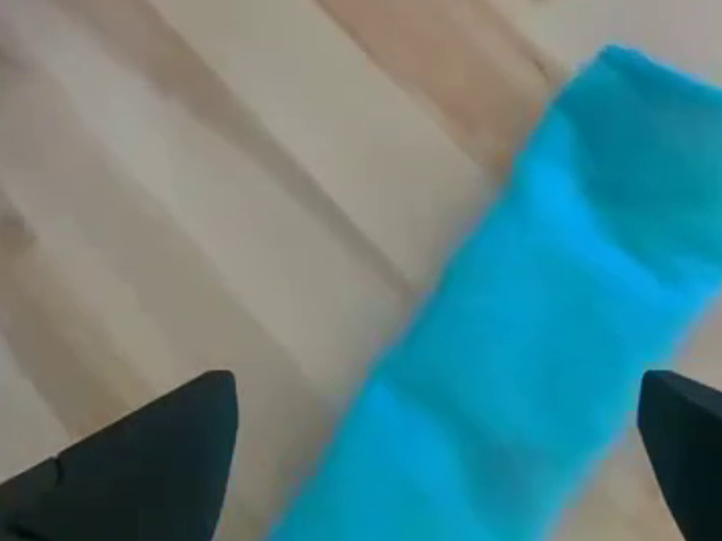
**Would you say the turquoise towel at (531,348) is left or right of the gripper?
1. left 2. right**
2. right

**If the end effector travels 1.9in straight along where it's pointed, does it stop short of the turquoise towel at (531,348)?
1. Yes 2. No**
1. Yes

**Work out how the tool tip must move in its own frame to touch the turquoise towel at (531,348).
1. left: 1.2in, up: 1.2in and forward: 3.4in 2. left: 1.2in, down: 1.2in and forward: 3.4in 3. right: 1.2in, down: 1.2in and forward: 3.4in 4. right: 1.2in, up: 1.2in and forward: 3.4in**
3. right: 1.2in, down: 1.2in and forward: 3.4in

